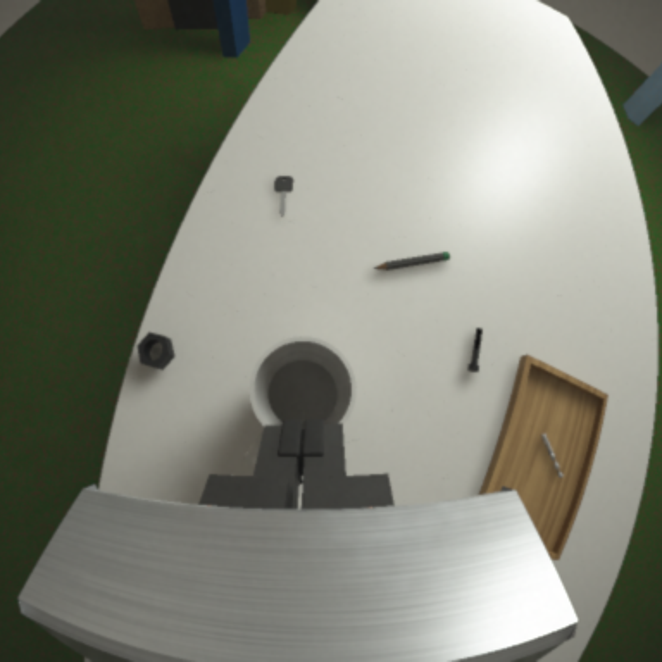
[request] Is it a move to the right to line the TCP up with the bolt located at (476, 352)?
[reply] yes
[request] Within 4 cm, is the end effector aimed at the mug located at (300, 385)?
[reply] no
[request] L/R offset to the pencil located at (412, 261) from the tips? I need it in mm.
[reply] 98 to the right
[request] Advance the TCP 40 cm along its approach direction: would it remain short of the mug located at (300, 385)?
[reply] no
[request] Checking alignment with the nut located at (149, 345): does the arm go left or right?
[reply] left
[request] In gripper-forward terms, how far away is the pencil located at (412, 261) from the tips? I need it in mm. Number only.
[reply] 255
